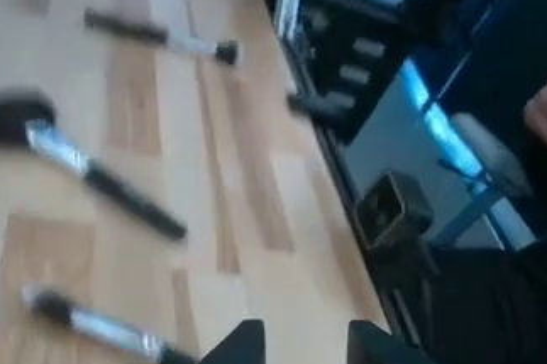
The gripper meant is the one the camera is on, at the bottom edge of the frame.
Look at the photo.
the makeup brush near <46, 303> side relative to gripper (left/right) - Left
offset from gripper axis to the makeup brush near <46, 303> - 11 centimeters left; 6 centimeters down
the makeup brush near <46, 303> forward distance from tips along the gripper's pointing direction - 14 centimeters
